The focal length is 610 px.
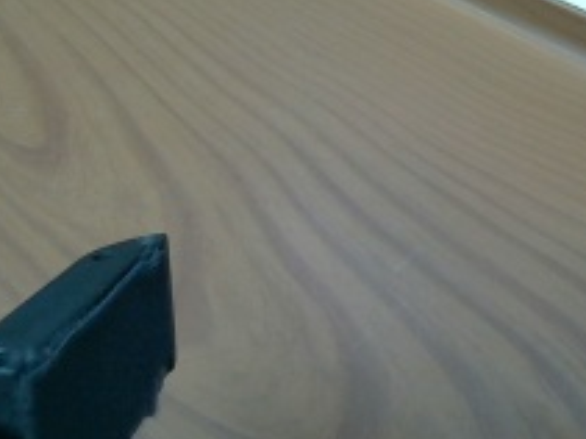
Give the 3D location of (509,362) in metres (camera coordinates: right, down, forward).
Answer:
(0.047, 0.031, 0.126)

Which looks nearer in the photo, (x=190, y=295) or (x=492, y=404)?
(x=492, y=404)

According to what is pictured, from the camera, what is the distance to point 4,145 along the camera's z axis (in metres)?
0.194

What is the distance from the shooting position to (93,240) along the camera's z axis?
16.6cm

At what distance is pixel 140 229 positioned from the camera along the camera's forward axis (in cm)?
16.5

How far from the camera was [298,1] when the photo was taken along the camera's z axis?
21.9 centimetres

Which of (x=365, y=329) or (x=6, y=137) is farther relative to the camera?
(x=6, y=137)

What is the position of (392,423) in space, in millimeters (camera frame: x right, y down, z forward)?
(21, 42, 123)

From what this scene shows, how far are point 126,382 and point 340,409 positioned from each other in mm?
61

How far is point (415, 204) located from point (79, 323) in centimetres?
10.5

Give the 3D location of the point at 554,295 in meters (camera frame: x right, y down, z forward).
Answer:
(0.061, 0.018, 0.134)

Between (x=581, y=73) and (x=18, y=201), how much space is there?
6.67 inches

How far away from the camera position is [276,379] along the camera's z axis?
13.3 centimetres

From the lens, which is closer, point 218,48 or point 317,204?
point 317,204

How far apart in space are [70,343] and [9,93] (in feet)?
0.551

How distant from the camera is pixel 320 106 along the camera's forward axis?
184 millimetres

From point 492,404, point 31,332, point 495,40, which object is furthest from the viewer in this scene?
point 495,40

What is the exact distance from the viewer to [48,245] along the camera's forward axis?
0.167m

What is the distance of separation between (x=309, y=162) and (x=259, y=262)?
0.035 metres

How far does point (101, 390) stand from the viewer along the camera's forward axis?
2.82 inches

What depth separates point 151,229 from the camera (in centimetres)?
16.5

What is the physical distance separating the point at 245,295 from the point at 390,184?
0.048 meters

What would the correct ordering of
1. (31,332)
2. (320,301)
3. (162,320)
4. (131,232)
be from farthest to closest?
1. (131,232)
2. (320,301)
3. (162,320)
4. (31,332)
